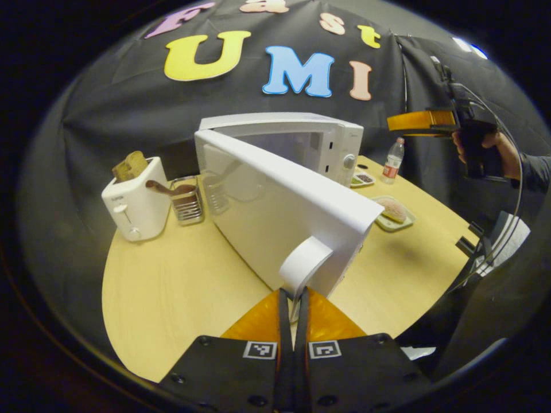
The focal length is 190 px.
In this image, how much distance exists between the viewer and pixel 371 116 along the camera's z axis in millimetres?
855

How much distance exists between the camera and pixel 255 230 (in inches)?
8.97

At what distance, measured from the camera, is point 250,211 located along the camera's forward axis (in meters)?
0.217

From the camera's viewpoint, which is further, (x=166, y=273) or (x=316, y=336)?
(x=166, y=273)

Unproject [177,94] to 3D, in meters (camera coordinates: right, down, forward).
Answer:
(-0.378, -0.471, 0.487)

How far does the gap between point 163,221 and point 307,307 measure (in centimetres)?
49.3

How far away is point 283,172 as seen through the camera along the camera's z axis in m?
0.148

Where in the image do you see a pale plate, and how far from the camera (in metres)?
(385, 223), 0.453 metres

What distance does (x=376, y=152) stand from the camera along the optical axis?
98.9cm

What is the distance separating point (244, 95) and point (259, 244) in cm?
68.7

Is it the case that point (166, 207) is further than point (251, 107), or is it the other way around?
point (251, 107)

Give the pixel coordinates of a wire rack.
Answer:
(187, 200)

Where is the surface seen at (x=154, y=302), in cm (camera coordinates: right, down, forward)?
(-25.6, 21.7, 26.4)

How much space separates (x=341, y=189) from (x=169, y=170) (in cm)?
72.0

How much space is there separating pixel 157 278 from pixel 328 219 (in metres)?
0.397

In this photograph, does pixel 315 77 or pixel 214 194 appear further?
pixel 315 77

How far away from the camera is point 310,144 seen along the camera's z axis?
52.1 cm

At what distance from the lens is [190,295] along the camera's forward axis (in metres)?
0.296

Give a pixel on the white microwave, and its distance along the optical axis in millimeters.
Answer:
(293, 137), 528 millimeters

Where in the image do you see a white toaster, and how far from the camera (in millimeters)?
[136, 198], 331 millimeters

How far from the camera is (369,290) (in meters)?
0.302
